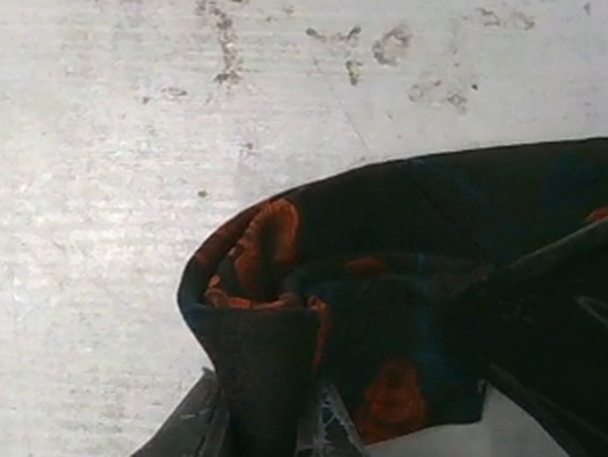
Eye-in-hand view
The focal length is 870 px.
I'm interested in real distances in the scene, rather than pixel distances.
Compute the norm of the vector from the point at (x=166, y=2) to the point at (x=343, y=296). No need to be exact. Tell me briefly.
About 9 cm.
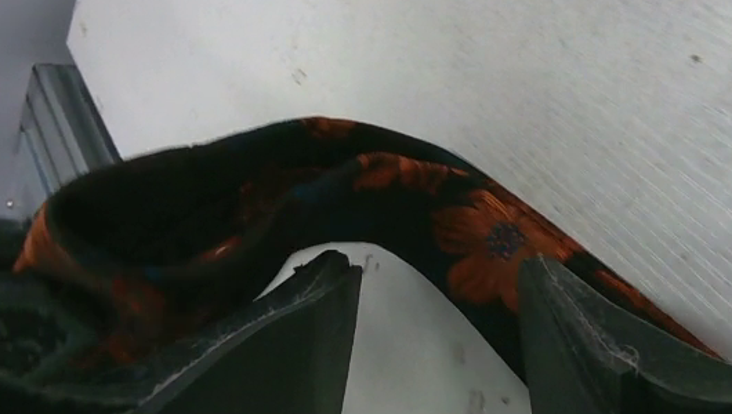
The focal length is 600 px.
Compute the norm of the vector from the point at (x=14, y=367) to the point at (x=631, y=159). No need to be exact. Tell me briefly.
About 13 cm.
